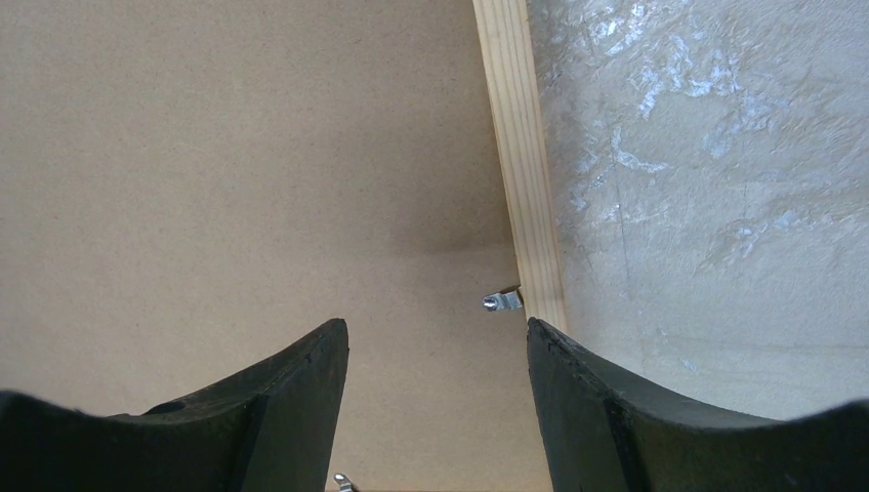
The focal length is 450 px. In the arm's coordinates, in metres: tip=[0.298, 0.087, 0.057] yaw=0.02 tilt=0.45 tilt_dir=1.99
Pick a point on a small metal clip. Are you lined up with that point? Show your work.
Small metal clip: at (502, 301)
Where the gripper would land: (456, 275)
Gap right in the image ~ 0.020 m
Gap up in the image ~ -0.009 m
Image right, in the arm's axes = (cos(yaw), sin(yaw)) = (cos(0.02), sin(0.02)) = (1.000, 0.020)
Image up, in the arm's axes = (-sin(yaw), cos(yaw)) = (-0.020, 1.000)
Move = gap right * image right + gap up * image up = 0.020 * (1.000, 0.020) + (-0.009) * (-0.020, 1.000) = (0.020, -0.009) m
New position = tip + move = (0.298, 0.087) + (0.020, -0.009) = (0.318, 0.078) m
Distance to move = sqrt(0.020**2 + (-0.009)**2) = 0.022 m
Lined up (within 0.02 m)? 0.022 >= 0.02, so no
